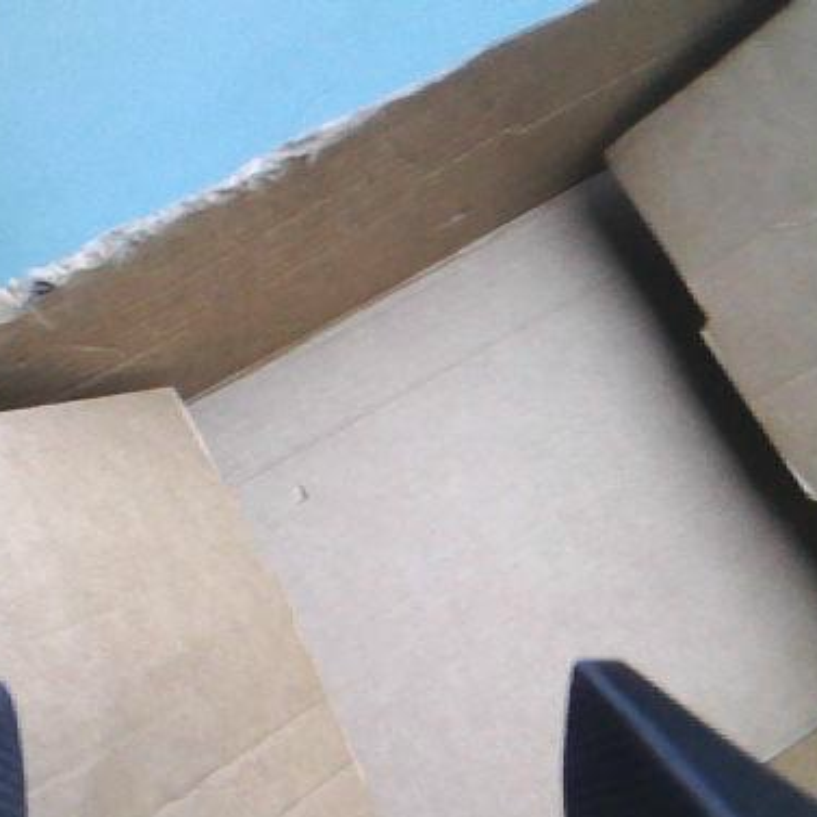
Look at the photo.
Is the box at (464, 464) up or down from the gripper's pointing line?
down

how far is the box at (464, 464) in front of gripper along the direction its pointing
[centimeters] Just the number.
20.2

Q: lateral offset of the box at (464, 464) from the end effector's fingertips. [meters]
right by 0.056

